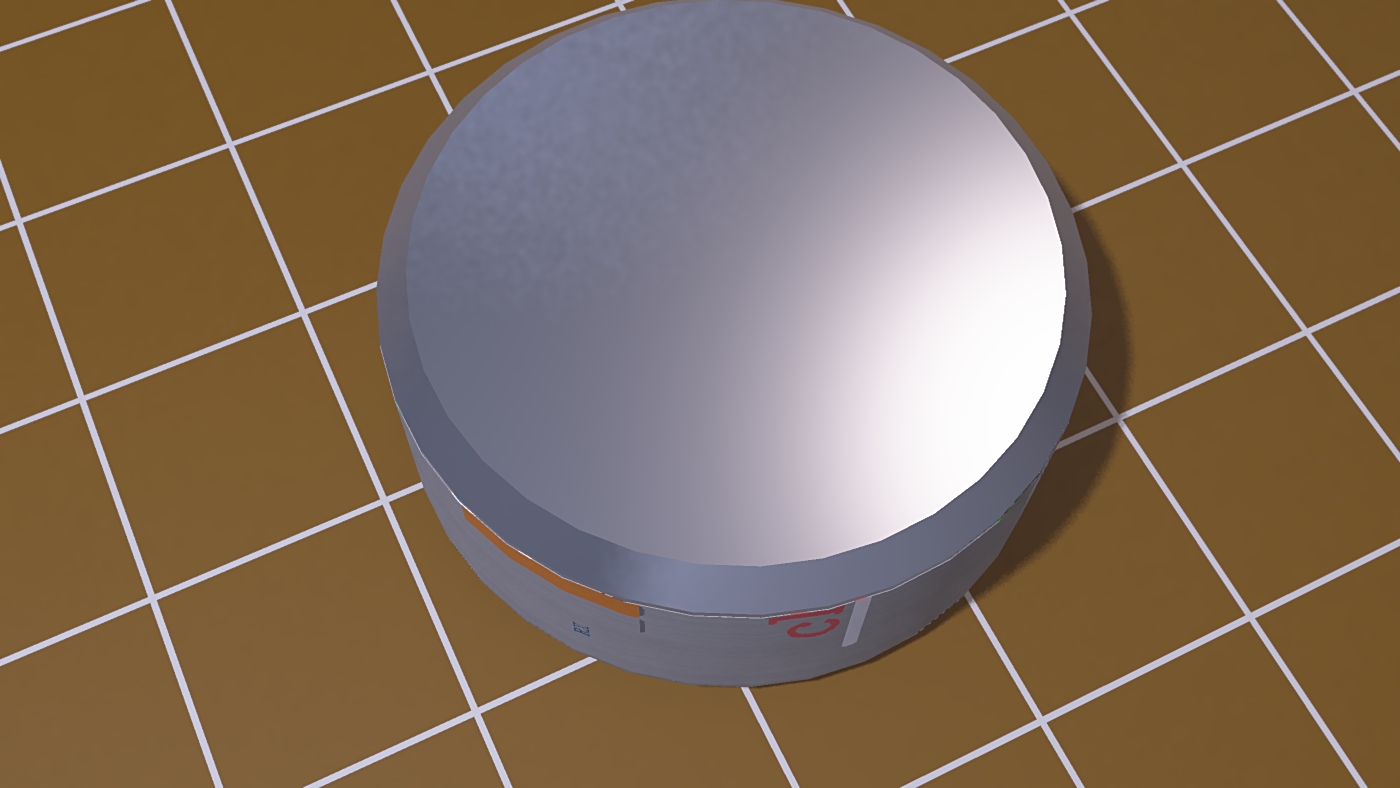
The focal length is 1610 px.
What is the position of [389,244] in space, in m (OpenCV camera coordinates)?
(-0.037, -0.018, 0.192)

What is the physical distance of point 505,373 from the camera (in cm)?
18.1

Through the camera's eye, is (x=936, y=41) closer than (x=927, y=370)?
No

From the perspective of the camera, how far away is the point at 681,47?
203mm

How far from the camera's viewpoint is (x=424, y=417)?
0.594ft

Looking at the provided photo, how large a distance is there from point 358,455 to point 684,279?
5.6 cm

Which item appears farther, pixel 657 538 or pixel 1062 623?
pixel 1062 623

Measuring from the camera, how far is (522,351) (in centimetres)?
18.3

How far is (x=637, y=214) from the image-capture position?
191 mm

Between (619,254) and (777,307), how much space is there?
0.064 feet

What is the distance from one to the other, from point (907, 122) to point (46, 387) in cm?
12.0

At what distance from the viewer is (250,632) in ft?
0.667

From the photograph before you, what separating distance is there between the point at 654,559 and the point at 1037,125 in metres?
0.106

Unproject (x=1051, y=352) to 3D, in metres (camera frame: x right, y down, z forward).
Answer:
(0.040, -0.005, 0.184)

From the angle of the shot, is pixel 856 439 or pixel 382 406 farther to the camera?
pixel 382 406

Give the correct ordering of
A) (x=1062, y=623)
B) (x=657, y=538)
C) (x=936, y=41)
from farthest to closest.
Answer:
1. (x=936, y=41)
2. (x=1062, y=623)
3. (x=657, y=538)

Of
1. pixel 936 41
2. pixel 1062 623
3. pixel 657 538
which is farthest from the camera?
pixel 936 41

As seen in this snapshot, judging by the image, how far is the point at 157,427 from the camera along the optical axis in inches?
8.50

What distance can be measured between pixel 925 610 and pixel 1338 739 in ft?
0.183

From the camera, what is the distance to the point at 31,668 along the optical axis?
201mm

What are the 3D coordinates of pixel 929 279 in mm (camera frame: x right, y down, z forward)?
(27, -13, 188)

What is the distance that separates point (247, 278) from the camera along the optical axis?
0.227 m

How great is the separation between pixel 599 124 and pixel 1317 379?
0.346 feet
